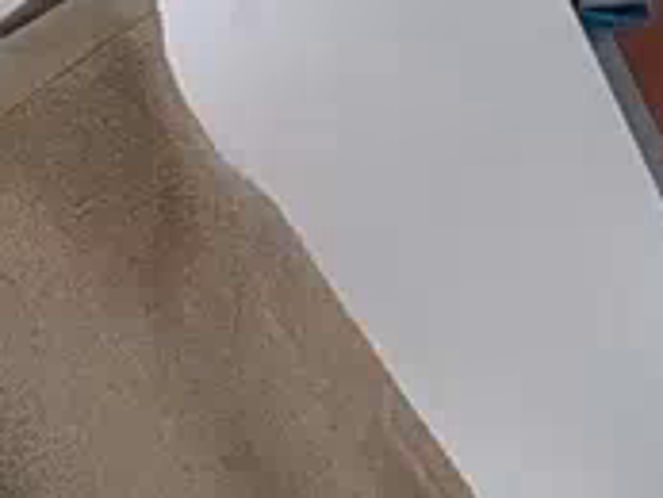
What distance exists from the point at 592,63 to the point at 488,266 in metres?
0.175

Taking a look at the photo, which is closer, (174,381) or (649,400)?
(174,381)

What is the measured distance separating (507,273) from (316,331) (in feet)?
0.461

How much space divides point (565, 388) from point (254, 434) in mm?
196

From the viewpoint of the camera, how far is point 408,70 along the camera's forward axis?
43.5 centimetres

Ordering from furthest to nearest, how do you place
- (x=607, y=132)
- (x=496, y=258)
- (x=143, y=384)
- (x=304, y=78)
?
1. (x=607, y=132)
2. (x=496, y=258)
3. (x=304, y=78)
4. (x=143, y=384)

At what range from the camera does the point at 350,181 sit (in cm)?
39.3

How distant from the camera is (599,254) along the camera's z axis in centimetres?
49.5

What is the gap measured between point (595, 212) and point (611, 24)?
5.895 feet

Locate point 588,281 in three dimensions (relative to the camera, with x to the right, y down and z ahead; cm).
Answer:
(13.5, 1.8, 48.3)

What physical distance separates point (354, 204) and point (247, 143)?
61 millimetres

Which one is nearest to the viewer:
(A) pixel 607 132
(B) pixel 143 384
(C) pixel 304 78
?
(B) pixel 143 384

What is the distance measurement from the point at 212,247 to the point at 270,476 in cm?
9.1

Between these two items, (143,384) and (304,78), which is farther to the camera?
(304,78)

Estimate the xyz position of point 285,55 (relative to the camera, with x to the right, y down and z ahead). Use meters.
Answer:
(-0.022, -0.089, 0.386)

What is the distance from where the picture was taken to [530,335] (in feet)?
1.456

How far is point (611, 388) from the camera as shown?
0.473m

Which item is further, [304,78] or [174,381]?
[304,78]

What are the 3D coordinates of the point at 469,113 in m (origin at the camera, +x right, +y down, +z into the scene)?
(0.069, -0.071, 0.457)

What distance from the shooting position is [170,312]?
305mm

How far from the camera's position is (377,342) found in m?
0.379

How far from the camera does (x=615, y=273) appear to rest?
1.637ft

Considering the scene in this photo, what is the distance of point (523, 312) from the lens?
444 mm
